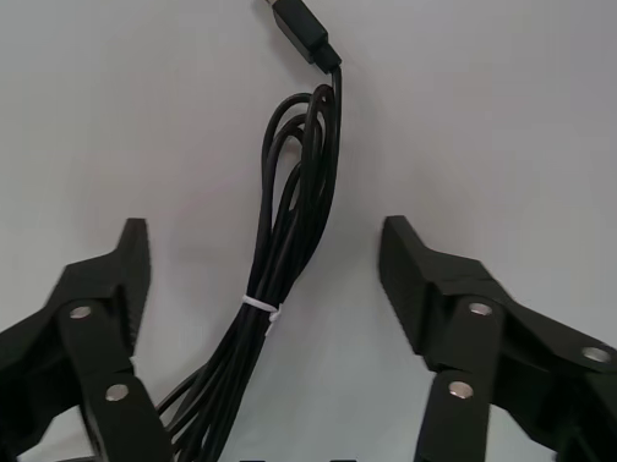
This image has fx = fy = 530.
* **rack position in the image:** No rack in this image.
* **the USB plug distance from viewpoint:** 151 mm.
* **depth to the surface at 91,9:** 161 mm.
